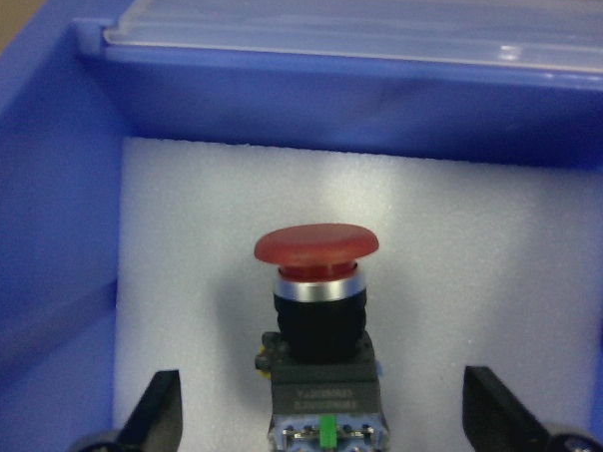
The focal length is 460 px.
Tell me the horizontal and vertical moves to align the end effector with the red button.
Along its own axes, the gripper should go toward the red button by 0.2 in left and 1.9 in up.

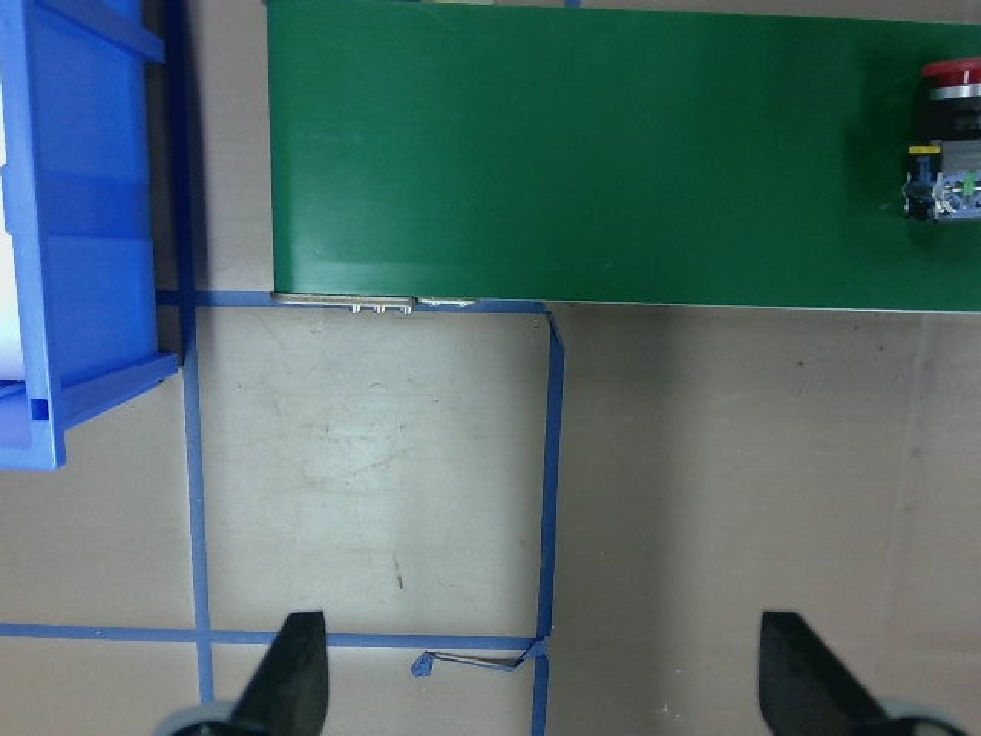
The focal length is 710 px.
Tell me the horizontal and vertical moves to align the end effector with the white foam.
Along its own axes, the gripper should go toward the white foam by 12.3 in left and 1.4 in up.

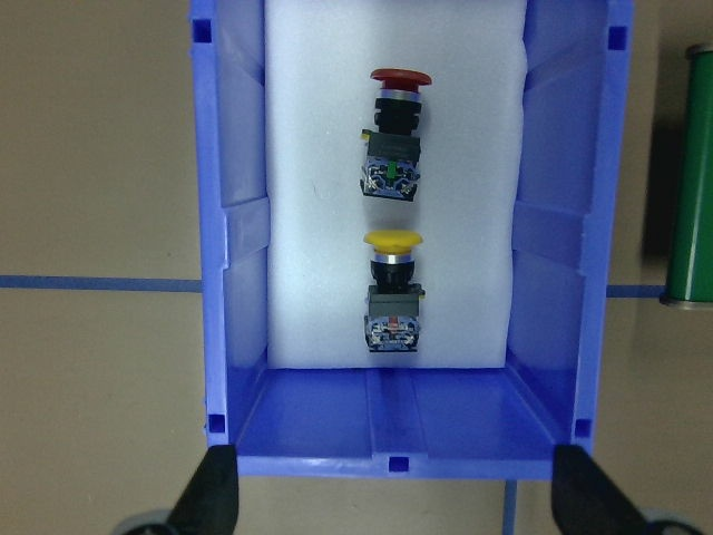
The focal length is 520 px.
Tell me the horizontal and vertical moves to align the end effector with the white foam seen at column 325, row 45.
Along its own axes, the gripper should go toward the white foam by 1.4 in left and 7.2 in up.

